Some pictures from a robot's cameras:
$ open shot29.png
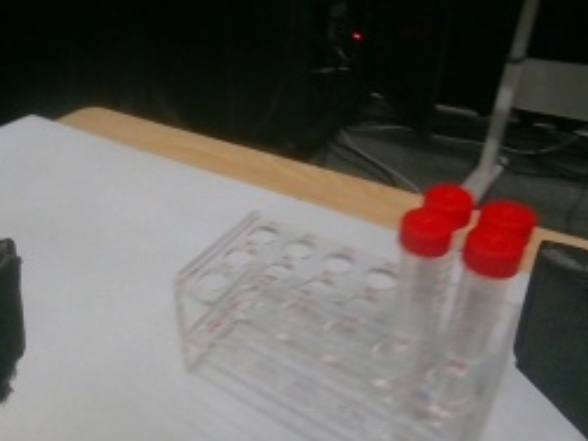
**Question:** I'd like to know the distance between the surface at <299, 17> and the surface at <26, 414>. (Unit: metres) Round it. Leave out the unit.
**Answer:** 1.4

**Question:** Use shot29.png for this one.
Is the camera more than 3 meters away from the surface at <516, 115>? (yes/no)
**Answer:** no

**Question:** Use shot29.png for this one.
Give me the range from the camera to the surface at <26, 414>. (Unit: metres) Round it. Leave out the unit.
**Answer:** 0.3

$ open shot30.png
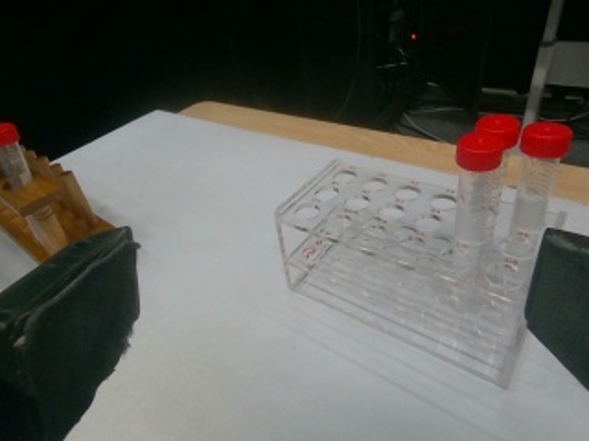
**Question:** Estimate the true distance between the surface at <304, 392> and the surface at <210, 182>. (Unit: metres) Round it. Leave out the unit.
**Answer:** 0.3

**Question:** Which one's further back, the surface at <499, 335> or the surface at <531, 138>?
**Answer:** surface at <499, 335>

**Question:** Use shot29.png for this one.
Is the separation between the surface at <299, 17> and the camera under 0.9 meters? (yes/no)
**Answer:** no

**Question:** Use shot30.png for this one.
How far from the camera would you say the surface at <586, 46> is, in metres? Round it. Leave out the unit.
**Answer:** 1.3

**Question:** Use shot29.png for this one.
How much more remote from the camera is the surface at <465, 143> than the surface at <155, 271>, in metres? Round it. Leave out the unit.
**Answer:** 1.6

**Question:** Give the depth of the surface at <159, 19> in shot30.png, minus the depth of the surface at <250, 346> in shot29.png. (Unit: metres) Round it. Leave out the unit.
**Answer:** 1.0

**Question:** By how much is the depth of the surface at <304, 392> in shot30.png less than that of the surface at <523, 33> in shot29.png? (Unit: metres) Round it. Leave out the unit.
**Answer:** 1.3

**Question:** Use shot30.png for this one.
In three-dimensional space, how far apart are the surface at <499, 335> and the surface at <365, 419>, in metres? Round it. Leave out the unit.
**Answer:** 0.1

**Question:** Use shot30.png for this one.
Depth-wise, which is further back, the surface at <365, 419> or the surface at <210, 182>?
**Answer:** surface at <210, 182>

